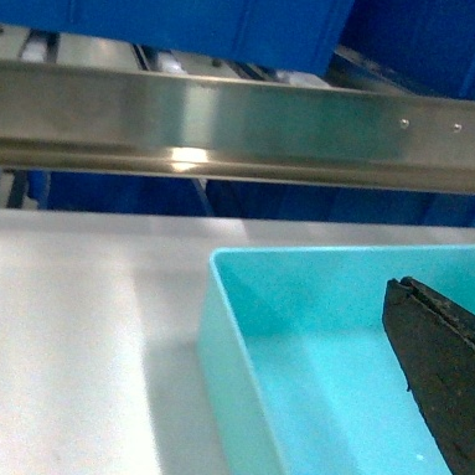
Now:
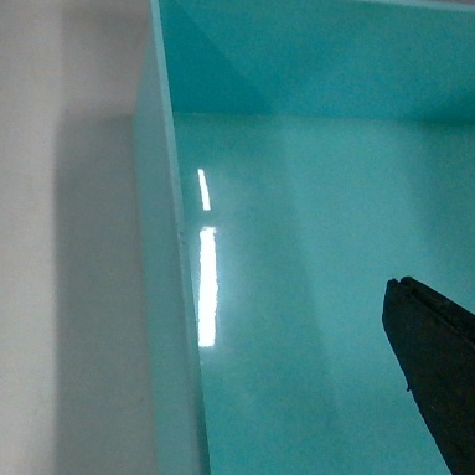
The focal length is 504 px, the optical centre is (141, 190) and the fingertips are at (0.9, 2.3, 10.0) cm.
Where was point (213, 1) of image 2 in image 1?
[246, 261]
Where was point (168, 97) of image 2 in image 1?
[235, 321]
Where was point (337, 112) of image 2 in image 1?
[337, 325]
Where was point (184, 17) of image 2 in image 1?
[230, 273]
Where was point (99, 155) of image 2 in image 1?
[176, 373]
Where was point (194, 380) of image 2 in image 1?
out of view
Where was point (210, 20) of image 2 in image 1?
[246, 273]
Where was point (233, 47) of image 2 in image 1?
[262, 289]
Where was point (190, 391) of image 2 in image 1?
out of view
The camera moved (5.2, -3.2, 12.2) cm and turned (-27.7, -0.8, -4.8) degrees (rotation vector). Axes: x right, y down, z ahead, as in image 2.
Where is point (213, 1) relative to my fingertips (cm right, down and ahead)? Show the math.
In image 1: (246, 261)
Lens distortion: small
Corrected for the turn = (246, 261) rotated by (27.7, 0.8, 4.8) degrees = (263, 20)
Shift in x = 263 - 213 = 50 px
Pixels from centre = 263 - 141 = 122 px
Depth = (focal length × move right - pixels from centre × move ahead) / shift = (504 × 5.2 - 122 × 12.2) / 50 = (2620.8 - 1488.4) / 50 = 1132.4 / 50 = 22.6 cm
Right of the camera = (x - centre x) × depth / focal length = (213 - 141) × 22.6 / 504 = 3.2 cm
Down from the camera = (y - centre y) × depth / focal length = (1 - 190) × 22.6 / 504 = -8.5 cm
Offset = (right, down, depth) - fingertips = (3.2, -8.5, 22.6) - (0.9, 2.3, 10.0) = (2.3, -10.8, 12.6) cm
Between the fingers? no
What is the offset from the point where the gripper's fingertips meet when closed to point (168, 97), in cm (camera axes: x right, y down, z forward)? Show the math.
In image 1: (235, 321)
Lens distortion: small
Corrected for the turn = (235, 321) rotated by (27.7, 0.8, 4.8) degrees = (241, 81)
Shift in x = 241 - 168 = 73 px
Pixels from centre = 241 - 141 = 100 px
Depth = (focal length × move right - pixels from centre × move ahead) / shift = (504 × 5.2 - 100 × 12.2) / 73 = (2620.8 - 1220) / 73 = 1400.8 / 73 = 19.2 cm
Right of the camera = (x - centre x) × depth / focal length = (168 - 141) × 19.2 / 504 = 1.0 cm
Down from the camera = (y - centre y) × depth / focal length = (97 - 190) × 19.2 / 504 = -3.5 cm
Offset = (right, down, depth) - fingertips = (1.0, -3.5, 19.2) - (0.9, 2.3, 10.0) = (0.1, -5.8, 9.2) cm
Between the fingers? no
